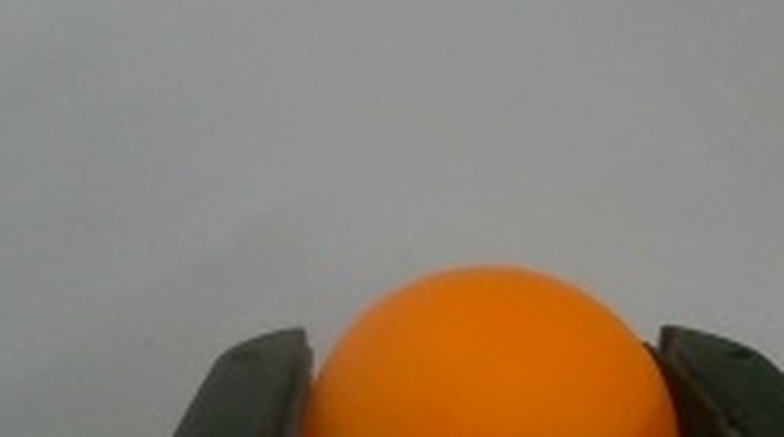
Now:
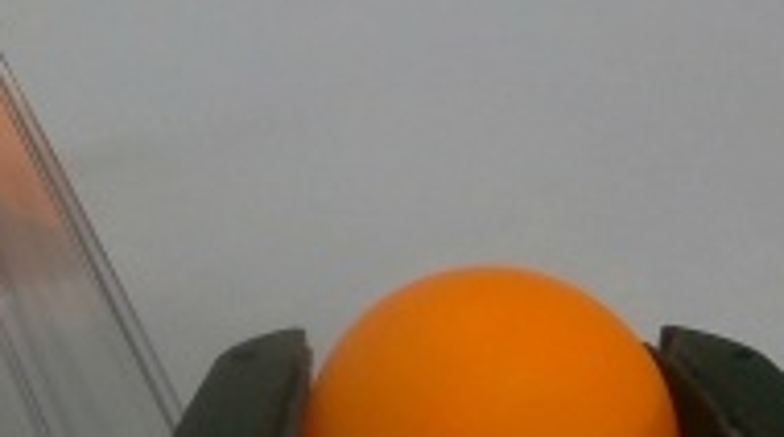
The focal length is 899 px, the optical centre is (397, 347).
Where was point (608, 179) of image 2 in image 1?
[101, 141]
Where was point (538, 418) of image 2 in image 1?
moved
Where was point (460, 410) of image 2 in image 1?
moved
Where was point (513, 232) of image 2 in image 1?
out of view
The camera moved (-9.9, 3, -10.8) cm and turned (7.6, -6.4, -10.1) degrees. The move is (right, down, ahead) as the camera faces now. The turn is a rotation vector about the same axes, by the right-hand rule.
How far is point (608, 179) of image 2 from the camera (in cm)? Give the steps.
Same point in image 1: (101, 141)
Lens distortion: small
Without the rotation = (101, 141) rotated by (-7.6, 6.4, 10.1) degrees = (242, 230)
Shift in x = 242 − 608 = -366 px
Pixels from centre = 242 − 397 = -155 px
Depth = (focal length × move right − pixels from centre × move ahead) / shift = (899 × (-9.9) − (-155) × (-10.8)) / (-366) = (-8900.1 − 1674) / (-366) = -10574.1 / (-366) = 28.9 cm
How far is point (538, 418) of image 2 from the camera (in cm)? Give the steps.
Same point in image 1: it moved, so can't triangulate
Depth ≈ 6.8 cm
